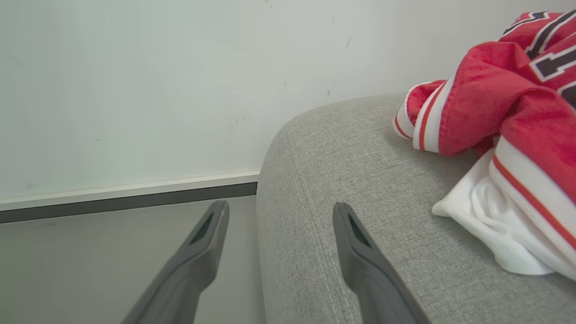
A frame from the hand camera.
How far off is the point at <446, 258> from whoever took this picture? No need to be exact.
Roughly 13 cm
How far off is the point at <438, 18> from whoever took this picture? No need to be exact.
Roughly 51 cm
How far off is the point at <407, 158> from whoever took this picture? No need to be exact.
Roughly 20 cm
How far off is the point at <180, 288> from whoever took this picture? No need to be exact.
Roughly 7 cm
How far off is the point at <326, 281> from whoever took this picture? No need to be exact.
Roughly 15 cm
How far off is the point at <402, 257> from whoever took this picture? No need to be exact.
Roughly 14 cm
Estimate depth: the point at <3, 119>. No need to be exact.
Roughly 48 cm
